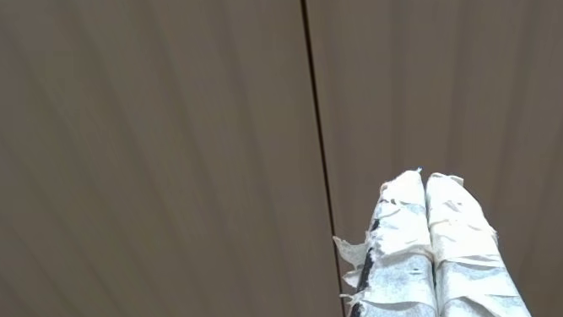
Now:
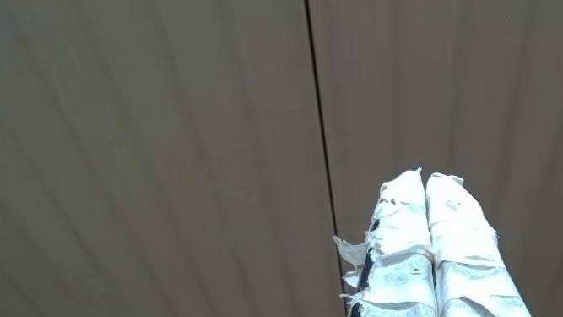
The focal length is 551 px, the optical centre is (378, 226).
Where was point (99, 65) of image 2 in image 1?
[201, 300]
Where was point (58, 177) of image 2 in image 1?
out of view
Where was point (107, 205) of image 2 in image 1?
out of view
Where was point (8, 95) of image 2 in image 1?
[139, 314]
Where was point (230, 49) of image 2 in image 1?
[287, 290]
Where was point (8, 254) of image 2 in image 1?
out of view
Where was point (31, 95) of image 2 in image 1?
[154, 314]
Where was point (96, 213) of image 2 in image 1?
out of view
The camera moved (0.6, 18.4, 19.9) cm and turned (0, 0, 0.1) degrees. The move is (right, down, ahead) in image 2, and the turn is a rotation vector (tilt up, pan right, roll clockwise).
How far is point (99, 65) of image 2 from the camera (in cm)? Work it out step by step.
In image 1: (201, 300)
Lens distortion: small
Without the rotation = (201, 300) rotated by (0, 0, -0.1) degrees = (201, 300)
Shift in y = 300 − 65 = 235 px
Pixels from centre = 300 − 226 = 74 px
Depth = (focal length × move down − pixels from centre × move ahead) / shift = (551 × 18.4 − 74 × 19.9) / 235 = (10138.4 − 1472.6) / 235 = 8665.8 / 235 = 36.9 cm
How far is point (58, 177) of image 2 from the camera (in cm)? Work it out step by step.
In image 1: out of view, so can't triangulate
Depth ≈ 43.7 cm
